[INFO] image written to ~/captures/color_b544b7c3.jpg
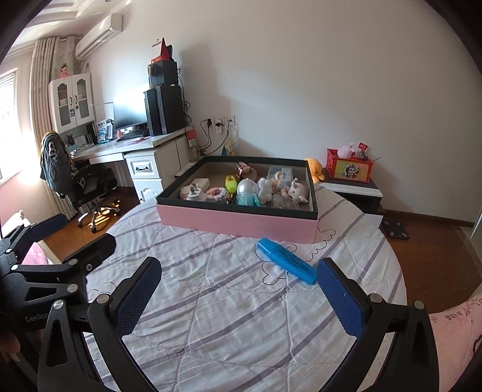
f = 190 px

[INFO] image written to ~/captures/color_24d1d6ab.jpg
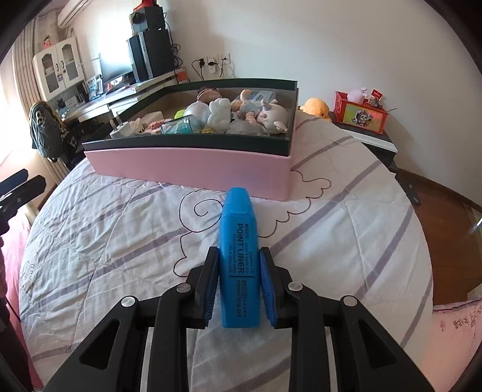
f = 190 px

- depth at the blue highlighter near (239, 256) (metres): 0.104
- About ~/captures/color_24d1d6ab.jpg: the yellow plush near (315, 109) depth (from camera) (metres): 0.855
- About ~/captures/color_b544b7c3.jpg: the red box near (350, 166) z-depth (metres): 1.098
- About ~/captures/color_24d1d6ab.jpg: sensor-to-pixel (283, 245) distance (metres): 0.130
